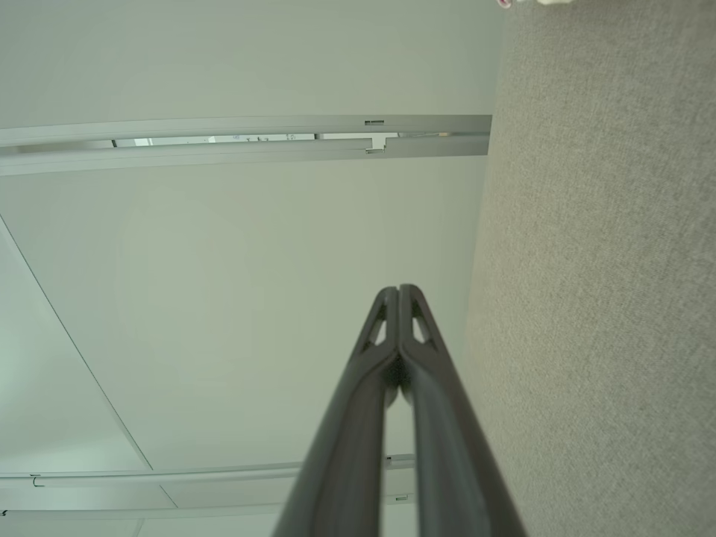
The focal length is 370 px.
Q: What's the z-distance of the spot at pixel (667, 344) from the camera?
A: Roughly 15.3 cm from the viewpoint.
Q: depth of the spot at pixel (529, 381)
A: The depth is 29.3 cm.
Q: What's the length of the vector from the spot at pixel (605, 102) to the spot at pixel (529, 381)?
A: 21.2 cm or so.
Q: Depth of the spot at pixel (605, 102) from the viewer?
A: Looks like 18.8 cm.
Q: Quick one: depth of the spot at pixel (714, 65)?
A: I'd estimate 12.4 cm.
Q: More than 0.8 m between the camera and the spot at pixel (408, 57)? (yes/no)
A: No.
